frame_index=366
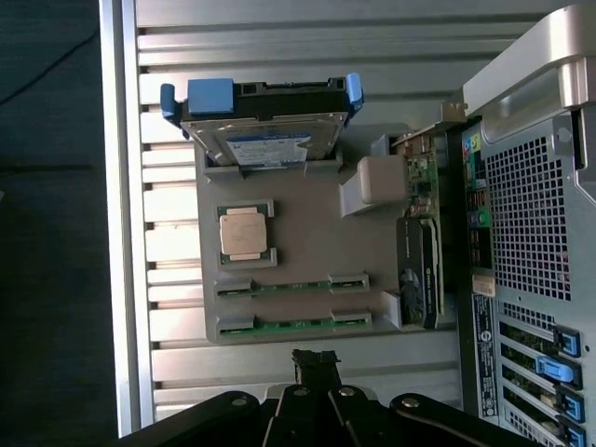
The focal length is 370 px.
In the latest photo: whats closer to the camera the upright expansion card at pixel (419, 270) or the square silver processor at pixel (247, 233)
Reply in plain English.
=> That's the upright expansion card.
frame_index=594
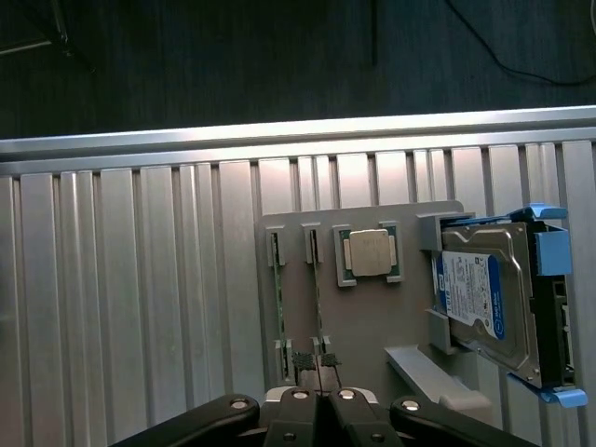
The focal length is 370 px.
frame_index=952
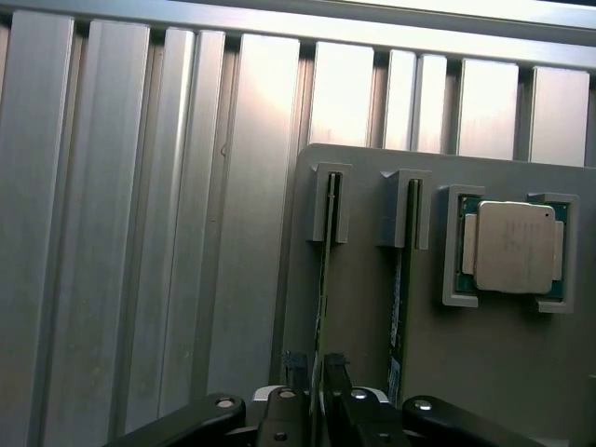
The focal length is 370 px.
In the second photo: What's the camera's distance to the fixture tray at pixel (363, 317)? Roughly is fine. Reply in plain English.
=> Its depth is about 14 inches.
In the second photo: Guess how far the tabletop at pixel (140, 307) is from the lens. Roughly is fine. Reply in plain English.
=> Looks like 14 inches.
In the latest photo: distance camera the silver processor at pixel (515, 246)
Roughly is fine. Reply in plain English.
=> The silver processor at pixel (515, 246) sits about 7 inches away.
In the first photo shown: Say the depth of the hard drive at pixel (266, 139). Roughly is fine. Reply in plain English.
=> I'd say 10 inches.
